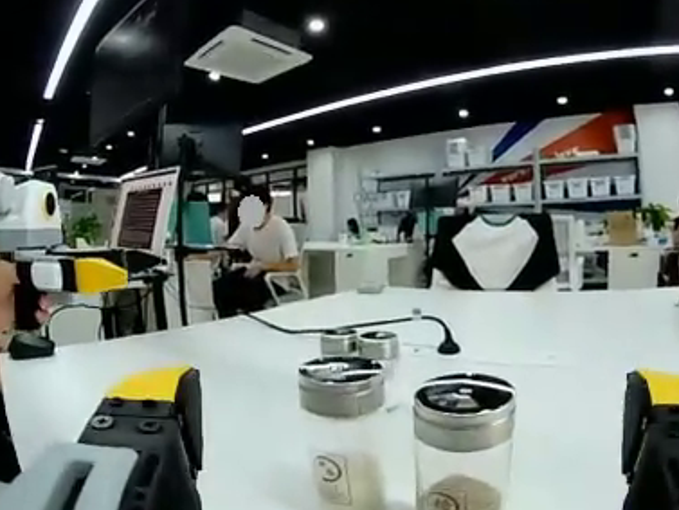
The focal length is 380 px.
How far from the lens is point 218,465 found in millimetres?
296

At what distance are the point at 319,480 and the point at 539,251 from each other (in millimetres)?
1244

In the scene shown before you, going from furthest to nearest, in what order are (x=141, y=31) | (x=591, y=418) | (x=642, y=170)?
1. (x=642, y=170)
2. (x=141, y=31)
3. (x=591, y=418)

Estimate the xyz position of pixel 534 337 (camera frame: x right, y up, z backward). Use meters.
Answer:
(0.335, -0.157, -0.599)

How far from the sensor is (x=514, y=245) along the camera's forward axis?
50.12 inches

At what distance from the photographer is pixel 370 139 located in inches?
228.32

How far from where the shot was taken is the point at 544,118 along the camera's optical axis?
444.5 cm

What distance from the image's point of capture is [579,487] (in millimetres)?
209

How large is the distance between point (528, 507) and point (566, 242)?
2484mm

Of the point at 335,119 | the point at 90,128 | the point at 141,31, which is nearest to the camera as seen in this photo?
the point at 141,31

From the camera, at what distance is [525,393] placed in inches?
15.64

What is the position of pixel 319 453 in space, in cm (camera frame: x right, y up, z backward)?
(-1.8, -12.6, -22.0)

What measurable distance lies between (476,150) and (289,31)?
3.318 meters

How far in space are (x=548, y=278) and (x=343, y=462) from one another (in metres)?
1.198

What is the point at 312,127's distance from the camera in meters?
5.385

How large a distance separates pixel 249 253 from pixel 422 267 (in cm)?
240.7

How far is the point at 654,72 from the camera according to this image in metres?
2.992

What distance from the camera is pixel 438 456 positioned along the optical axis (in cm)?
16.7

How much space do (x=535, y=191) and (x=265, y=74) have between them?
3625 mm

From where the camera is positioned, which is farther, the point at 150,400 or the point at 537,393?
the point at 537,393

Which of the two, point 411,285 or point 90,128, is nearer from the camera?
point 90,128

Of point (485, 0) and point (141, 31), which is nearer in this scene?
point (141, 31)

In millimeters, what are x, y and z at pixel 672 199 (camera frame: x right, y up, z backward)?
(4081, 566, -3331)
